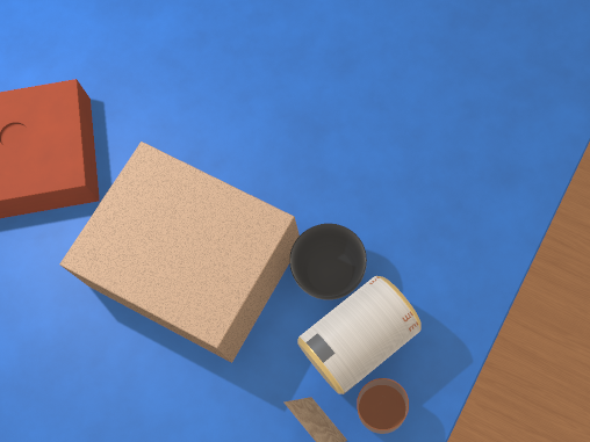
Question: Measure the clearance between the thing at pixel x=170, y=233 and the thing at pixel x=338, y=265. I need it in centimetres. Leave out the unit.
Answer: 0.4

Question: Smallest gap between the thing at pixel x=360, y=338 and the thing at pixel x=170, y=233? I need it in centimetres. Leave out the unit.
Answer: 5.7

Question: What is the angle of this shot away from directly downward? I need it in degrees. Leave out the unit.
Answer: 22

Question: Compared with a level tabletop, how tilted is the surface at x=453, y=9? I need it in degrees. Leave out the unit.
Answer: 0

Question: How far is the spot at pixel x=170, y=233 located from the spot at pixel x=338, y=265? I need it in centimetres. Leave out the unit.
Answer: 18.6

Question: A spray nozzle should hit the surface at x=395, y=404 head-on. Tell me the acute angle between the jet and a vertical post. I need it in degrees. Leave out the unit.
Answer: 0

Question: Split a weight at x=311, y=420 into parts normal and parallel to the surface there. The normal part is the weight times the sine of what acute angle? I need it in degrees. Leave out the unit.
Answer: 16

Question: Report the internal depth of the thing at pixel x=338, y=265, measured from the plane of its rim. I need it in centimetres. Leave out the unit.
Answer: 4.1

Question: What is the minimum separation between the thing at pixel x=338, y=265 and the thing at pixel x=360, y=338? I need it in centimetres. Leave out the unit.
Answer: 0.4

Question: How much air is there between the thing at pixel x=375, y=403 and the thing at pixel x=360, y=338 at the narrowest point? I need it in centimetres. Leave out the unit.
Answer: 0.7

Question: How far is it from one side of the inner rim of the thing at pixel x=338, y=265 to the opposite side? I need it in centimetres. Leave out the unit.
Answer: 7.9

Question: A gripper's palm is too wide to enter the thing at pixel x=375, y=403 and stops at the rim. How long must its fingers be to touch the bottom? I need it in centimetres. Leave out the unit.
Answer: 3.8

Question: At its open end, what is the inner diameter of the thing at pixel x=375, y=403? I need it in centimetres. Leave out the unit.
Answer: 5.0

